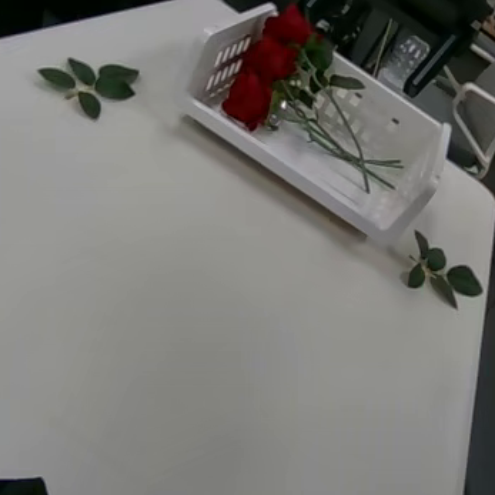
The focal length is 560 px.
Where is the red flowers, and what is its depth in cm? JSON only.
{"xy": [263, 62], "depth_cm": 81.3}
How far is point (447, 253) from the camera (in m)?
0.86
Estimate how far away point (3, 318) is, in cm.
44.2
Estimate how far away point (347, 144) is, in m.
0.94
